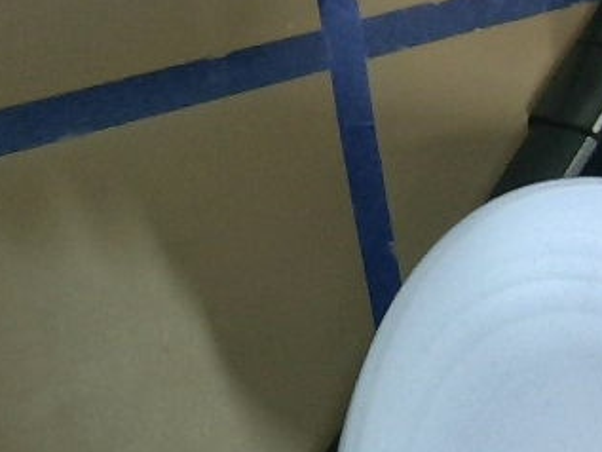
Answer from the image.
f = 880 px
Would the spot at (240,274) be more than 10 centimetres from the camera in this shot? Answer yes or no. Yes.
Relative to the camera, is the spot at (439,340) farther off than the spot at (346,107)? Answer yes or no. No.
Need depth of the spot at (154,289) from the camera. 21.6 centimetres.
